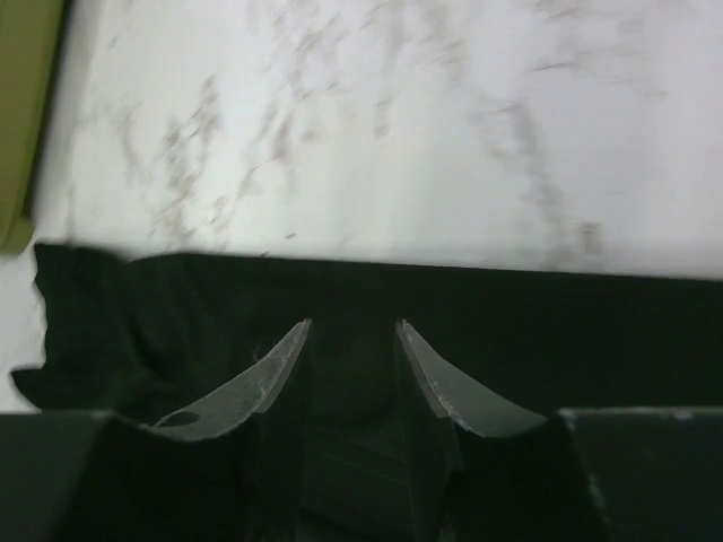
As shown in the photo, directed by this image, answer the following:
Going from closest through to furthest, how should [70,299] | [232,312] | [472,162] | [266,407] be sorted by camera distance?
1. [266,407]
2. [472,162]
3. [232,312]
4. [70,299]

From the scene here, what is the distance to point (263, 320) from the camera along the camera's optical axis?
272 mm

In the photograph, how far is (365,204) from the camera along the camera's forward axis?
24.8cm

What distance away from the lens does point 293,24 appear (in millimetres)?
287

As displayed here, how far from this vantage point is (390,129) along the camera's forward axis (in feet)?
0.799

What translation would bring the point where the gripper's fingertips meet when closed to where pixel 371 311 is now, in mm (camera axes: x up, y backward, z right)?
(0, -84, 8)

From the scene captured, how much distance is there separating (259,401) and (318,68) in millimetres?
242

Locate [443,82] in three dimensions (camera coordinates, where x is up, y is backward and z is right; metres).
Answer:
(0.099, -0.229, 0.044)

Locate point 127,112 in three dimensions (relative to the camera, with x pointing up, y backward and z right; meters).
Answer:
(0.138, -0.378, -0.201)

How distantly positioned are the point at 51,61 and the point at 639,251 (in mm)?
520

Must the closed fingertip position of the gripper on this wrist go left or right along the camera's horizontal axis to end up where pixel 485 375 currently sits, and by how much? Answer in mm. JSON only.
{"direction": "right", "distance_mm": 59}

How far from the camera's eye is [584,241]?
190 mm

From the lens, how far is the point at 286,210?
27.7 cm

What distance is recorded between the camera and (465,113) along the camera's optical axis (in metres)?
0.222

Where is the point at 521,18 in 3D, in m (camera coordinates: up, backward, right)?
(0.122, -0.211, 0.078)

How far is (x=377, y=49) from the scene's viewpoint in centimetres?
25.2

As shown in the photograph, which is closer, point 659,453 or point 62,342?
point 659,453

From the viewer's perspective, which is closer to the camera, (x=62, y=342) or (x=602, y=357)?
(x=602, y=357)

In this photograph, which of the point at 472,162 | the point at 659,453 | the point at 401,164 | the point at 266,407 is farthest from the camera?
the point at 401,164

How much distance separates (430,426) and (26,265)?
51.6 cm

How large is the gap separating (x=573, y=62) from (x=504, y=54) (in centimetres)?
3.3

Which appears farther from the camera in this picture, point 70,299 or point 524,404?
point 70,299

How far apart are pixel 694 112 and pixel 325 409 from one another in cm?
21.4

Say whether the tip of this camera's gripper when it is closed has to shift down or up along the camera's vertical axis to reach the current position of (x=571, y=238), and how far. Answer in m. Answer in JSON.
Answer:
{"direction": "up", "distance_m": 0.035}

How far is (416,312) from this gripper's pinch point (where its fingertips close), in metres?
0.076

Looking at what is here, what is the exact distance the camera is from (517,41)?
8.30 inches

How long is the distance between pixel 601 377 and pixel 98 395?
35.4 centimetres
